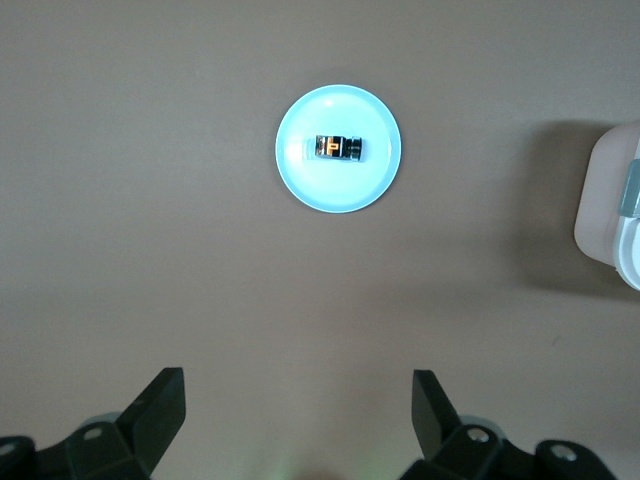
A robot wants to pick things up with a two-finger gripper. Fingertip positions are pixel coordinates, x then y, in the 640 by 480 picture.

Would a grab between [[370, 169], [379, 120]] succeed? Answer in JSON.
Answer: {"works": false, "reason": "misses"}

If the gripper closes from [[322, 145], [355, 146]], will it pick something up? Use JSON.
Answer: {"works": false, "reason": "too_narrow"}

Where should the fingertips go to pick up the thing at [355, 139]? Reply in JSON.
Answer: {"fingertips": [[338, 166], [339, 131]]}

